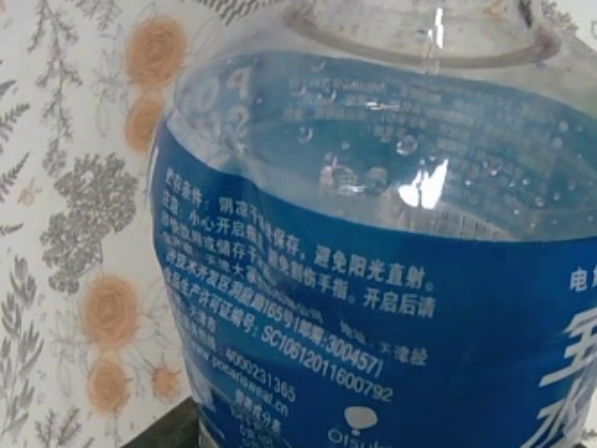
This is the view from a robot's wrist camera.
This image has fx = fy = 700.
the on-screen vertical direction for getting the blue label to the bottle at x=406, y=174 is up
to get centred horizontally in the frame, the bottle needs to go left.
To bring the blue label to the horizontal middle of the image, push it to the left.
